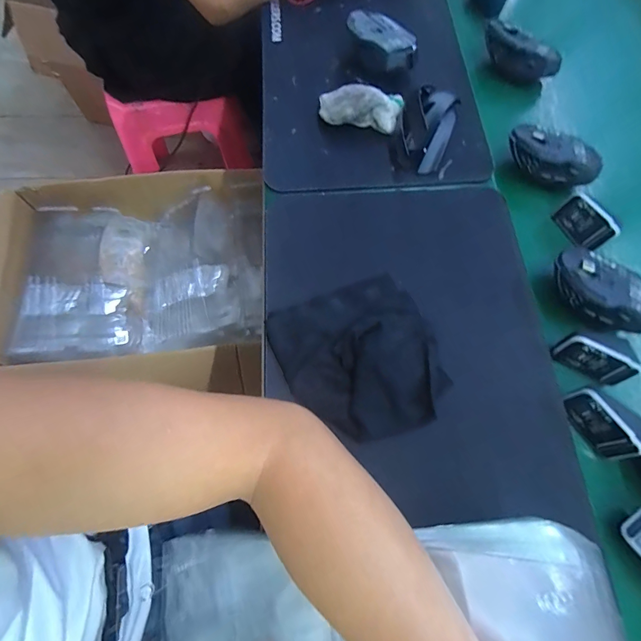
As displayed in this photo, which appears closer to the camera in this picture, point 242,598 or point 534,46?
point 242,598

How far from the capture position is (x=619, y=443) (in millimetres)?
339

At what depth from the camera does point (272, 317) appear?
0.39 meters

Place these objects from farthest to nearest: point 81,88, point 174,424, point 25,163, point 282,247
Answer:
point 25,163
point 81,88
point 282,247
point 174,424

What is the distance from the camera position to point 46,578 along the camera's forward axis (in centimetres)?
28.8

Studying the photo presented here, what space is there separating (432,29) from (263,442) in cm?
67.6

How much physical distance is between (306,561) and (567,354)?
0.34 metres

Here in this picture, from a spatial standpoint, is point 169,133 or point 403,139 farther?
point 169,133

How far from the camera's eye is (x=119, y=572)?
1.171 ft

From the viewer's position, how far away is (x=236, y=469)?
22.7 centimetres

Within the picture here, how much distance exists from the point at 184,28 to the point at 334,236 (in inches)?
22.18

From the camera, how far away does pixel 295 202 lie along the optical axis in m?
0.45

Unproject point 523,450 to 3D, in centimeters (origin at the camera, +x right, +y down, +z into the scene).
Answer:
(20.4, 13.1, 36.2)

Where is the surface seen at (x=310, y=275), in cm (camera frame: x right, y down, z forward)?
(-1.1, -5.2, 41.7)

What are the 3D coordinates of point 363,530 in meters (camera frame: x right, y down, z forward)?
(0.025, 0.122, 0.209)

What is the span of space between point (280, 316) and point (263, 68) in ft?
1.33

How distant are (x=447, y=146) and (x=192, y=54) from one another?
583 mm

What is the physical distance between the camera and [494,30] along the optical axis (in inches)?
20.36

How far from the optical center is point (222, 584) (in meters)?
0.40

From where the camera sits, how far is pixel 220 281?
2.263 feet

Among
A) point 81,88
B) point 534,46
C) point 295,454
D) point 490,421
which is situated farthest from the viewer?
point 81,88

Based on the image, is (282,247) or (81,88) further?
(81,88)

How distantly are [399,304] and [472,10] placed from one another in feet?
1.89
